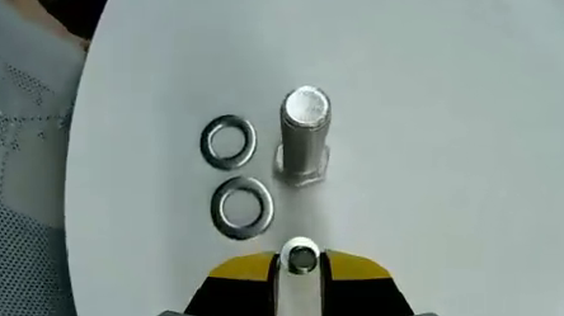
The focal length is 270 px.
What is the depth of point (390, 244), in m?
0.13
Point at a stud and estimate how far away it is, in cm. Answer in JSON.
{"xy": [305, 135], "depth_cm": 10.0}
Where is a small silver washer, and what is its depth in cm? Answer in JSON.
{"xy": [300, 258], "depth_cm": 12.2}
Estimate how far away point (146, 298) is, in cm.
12.0
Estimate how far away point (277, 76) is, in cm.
18.2
